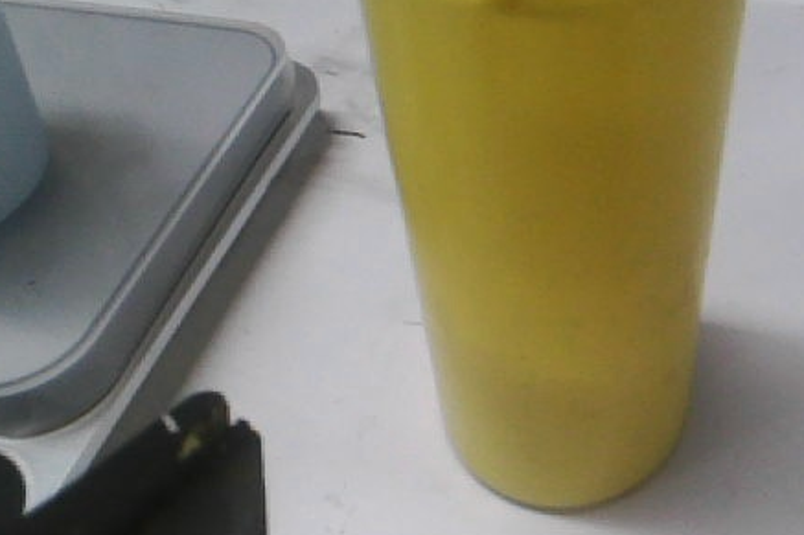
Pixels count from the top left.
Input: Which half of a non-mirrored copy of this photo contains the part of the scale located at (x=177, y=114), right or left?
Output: left
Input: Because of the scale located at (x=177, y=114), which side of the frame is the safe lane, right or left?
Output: right
